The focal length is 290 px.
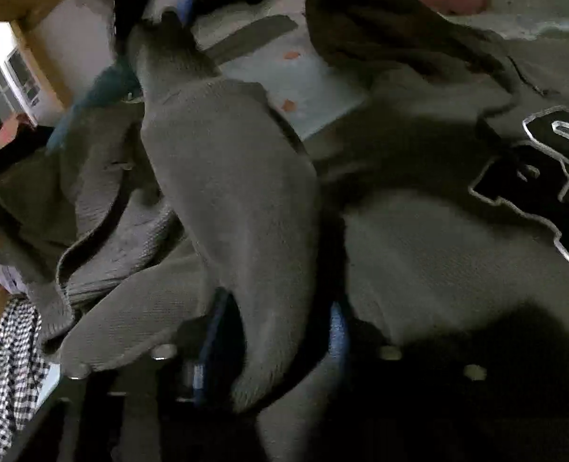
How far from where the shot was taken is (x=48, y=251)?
0.885 feet

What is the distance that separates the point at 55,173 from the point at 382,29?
0.515 m

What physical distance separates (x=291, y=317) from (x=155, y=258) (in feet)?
0.543

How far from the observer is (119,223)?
0.244 meters

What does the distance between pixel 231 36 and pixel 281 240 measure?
959mm

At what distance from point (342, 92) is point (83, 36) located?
101.1 centimetres

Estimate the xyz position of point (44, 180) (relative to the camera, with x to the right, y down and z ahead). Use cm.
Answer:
(-34.8, -7.4, 30.5)

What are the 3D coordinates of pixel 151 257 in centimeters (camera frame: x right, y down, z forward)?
(-11.0, 2.2, 22.0)

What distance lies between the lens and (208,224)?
11.4cm

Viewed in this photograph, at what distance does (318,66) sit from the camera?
34.6 centimetres

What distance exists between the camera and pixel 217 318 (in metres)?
0.095

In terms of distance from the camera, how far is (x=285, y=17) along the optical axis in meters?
0.710

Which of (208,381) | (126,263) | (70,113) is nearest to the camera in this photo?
(208,381)

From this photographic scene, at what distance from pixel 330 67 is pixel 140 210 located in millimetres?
294

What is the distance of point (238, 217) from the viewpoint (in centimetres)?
10.7

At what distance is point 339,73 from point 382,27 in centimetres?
10.9

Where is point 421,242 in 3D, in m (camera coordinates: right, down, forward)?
(0.064, 0.006, 0.124)

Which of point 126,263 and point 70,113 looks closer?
point 126,263

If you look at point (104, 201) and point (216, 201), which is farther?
point (104, 201)

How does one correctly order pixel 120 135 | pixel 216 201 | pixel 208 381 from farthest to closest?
pixel 120 135
pixel 216 201
pixel 208 381

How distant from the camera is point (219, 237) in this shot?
11.2 centimetres

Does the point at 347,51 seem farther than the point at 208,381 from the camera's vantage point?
Yes

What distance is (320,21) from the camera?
1.132ft
